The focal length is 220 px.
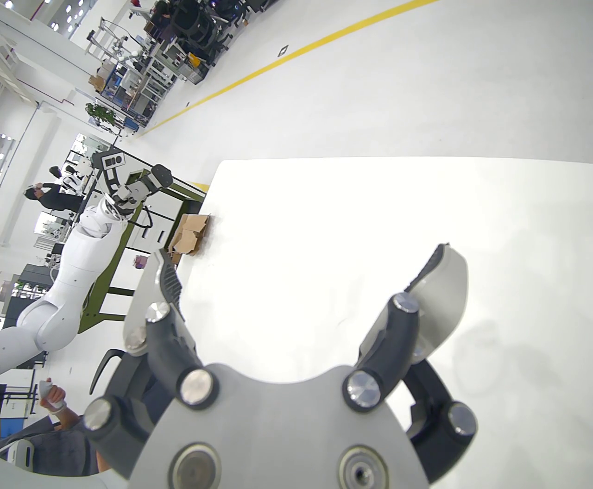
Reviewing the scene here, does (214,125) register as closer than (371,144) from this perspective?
No

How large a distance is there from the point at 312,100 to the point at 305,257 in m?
1.631

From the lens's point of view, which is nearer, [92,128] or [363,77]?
[363,77]

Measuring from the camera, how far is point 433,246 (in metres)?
0.302

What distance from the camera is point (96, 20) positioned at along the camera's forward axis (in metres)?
4.019

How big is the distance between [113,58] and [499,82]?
20.198 ft

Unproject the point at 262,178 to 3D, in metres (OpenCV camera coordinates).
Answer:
(-0.074, -0.158, 0.624)

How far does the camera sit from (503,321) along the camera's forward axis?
0.752 ft

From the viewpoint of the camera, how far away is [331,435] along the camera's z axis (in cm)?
4.9

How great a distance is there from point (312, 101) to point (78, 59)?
577.0 cm

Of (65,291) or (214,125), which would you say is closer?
(65,291)

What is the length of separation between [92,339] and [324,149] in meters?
3.323

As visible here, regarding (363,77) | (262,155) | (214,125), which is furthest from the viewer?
(214,125)

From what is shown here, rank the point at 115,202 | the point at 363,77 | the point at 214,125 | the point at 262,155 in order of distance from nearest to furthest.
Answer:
the point at 115,202 < the point at 363,77 < the point at 262,155 < the point at 214,125

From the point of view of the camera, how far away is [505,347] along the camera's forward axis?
222 mm

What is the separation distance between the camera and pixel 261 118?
6.765 ft

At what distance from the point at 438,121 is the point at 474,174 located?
921 mm

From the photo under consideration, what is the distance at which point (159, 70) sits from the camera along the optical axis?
14.012 ft

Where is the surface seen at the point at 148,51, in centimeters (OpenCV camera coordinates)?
(-262.6, -345.0, 386.1)

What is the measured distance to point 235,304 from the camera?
0.538 m

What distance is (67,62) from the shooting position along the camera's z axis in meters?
3.989

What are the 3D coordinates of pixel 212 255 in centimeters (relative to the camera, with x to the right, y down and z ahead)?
(-23.0, 6.4, 67.0)

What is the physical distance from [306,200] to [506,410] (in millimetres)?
437
